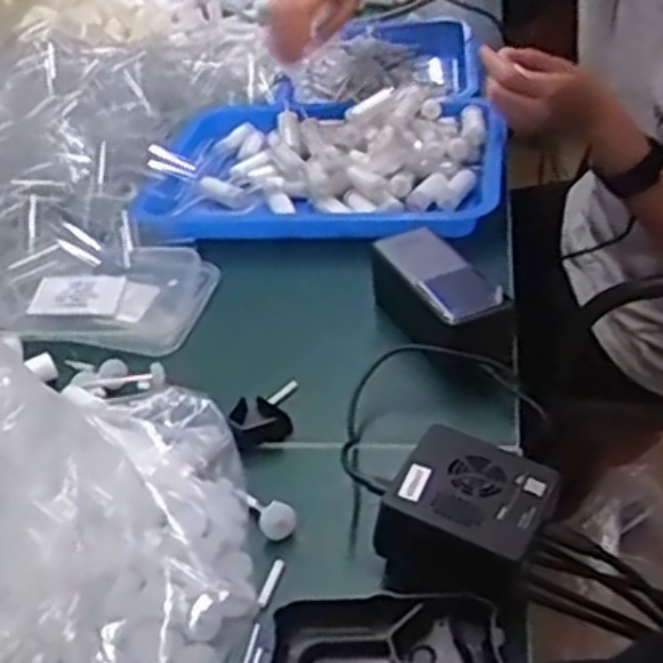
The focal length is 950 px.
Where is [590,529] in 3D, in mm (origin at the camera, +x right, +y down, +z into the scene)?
(285, 218, 1046)

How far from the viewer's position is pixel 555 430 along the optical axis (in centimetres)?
119.4

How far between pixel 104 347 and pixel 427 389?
0.817 feet

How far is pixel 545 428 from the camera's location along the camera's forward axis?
1.20 m

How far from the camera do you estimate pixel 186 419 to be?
61.1 centimetres

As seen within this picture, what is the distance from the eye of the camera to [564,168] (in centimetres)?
140.6

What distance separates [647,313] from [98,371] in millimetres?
663

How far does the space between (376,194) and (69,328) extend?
29.7 centimetres

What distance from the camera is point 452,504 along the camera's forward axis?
48.6 centimetres

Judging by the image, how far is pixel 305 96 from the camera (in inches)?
41.38

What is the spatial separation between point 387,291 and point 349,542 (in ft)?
0.76

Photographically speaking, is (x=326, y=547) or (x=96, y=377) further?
(x=96, y=377)

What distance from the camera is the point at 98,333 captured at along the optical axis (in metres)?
0.73

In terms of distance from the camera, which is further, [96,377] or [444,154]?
[444,154]

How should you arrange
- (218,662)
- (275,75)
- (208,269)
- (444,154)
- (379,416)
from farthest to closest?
(275,75) → (444,154) → (208,269) → (379,416) → (218,662)

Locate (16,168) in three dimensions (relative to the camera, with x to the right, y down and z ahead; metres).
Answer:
(-0.282, -0.146, 0.845)

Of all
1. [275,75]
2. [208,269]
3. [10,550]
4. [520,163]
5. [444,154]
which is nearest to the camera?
[10,550]

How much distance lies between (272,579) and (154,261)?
0.35 m

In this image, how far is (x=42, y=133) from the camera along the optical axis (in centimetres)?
90.1

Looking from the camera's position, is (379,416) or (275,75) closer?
(379,416)

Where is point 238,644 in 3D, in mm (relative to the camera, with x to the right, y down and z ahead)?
(-47, 158, 477)

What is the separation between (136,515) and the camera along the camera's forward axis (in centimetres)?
52.0

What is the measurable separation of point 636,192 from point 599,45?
166 mm
